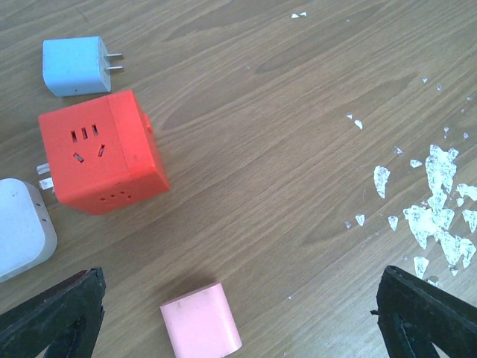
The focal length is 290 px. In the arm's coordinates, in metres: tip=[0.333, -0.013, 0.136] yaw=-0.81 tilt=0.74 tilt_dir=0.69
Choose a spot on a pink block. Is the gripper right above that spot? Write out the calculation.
Pink block: at (201, 327)
Where the gripper would land: (228, 277)
Gap right in the picture: about -0.017 m
Gap up in the picture: about -0.029 m
Picture right, in the arm's axes = (cos(yaw), sin(yaw)) = (cos(-0.81), sin(-0.81)) = (0.689, -0.724)
Picture up, in the arm's axes = (-sin(yaw), cos(yaw)) = (0.724, 0.689)
Move = gap right * picture right + gap up * picture up = -0.017 * (0.689, -0.724) + (-0.029) * (0.724, 0.689) = (-0.033, -0.008) m
New position = tip + move = (0.333, -0.013) + (-0.033, -0.008) = (0.300, -0.021) m
Length of the move = sqrt((-0.033)^2 + (-0.008)^2) = 0.034 m
Lined up (within 0.02 m)? 0.034 >= 0.02, so no
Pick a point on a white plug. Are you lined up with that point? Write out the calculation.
White plug: at (28, 240)
Where the gripper would land: (228, 277)
Gap right in the picture: about -0.136 m
Gap up in the picture: about 0.025 m
Picture right, in the arm's axes = (cos(yaw), sin(yaw)) = (cos(-0.81), sin(-0.81)) = (0.689, -0.724)
Picture up, in the arm's axes = (-sin(yaw), cos(yaw)) = (0.724, 0.689)
Move = gap right * picture right + gap up * picture up = -0.136 * (0.689, -0.724) + 0.025 * (0.724, 0.689) = (-0.076, 0.116) m
New position = tip + move = (0.333, -0.013) + (-0.076, 0.116) = (0.257, 0.103) m
Length of the move = sqrt((-0.076)^2 + 0.116^2) = 0.139 m
Lined up (within 0.02 m)? 0.139 >= 0.02, so no
